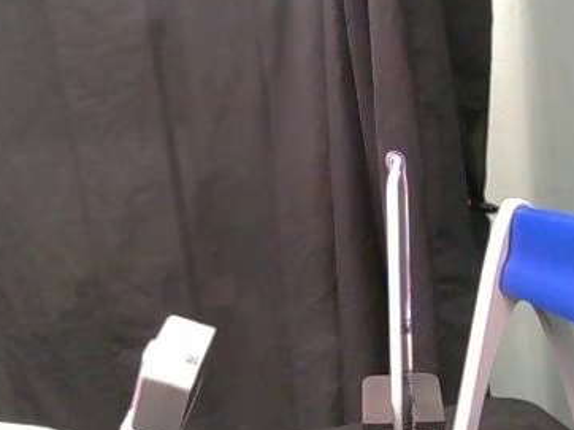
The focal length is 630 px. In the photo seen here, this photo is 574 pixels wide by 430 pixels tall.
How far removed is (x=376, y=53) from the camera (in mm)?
878

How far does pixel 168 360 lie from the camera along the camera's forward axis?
28.6 centimetres

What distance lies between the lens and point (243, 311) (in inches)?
47.64

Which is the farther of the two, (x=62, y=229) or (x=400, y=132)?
(x=62, y=229)

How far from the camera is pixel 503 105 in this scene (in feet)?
4.06

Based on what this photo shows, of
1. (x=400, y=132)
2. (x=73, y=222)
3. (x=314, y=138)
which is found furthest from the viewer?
(x=73, y=222)

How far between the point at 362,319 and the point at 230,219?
13.27 inches

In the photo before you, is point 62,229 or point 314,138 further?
point 62,229

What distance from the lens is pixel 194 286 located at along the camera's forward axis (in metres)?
1.22

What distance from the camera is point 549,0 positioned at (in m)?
1.05

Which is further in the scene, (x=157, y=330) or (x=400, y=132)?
(x=157, y=330)

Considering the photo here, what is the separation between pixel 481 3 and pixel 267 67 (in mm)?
413

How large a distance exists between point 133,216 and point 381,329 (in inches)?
20.32

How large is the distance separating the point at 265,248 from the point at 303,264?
79mm

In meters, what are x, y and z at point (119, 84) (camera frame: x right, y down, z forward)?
(-0.307, -0.242, 1.185)

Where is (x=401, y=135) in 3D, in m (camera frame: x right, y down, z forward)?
(0.163, -0.112, 0.870)

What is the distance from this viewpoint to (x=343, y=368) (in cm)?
104.2

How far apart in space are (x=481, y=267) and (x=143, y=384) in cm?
74.3

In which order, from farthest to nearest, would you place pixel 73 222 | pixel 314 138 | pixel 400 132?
1. pixel 73 222
2. pixel 314 138
3. pixel 400 132

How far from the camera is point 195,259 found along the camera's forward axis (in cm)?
121.0

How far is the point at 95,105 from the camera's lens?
1193mm

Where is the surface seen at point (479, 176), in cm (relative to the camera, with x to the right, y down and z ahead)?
(35.6, -7.0, 112.3)

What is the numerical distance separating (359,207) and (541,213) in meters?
0.55
